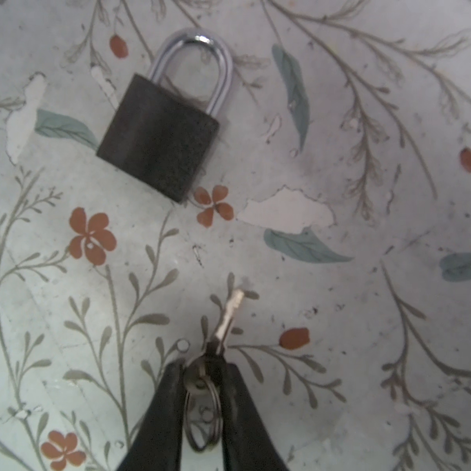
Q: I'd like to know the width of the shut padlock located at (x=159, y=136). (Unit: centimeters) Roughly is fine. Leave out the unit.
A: 3
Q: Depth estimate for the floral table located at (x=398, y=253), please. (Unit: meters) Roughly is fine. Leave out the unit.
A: 0.09
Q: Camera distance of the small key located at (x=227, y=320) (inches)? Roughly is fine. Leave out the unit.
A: 4
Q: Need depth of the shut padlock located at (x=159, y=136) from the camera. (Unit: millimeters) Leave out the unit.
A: 82
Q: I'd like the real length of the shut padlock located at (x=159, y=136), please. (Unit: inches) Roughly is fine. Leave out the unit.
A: 2
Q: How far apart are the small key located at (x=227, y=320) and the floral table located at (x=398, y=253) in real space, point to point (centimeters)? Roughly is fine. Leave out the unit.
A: 7
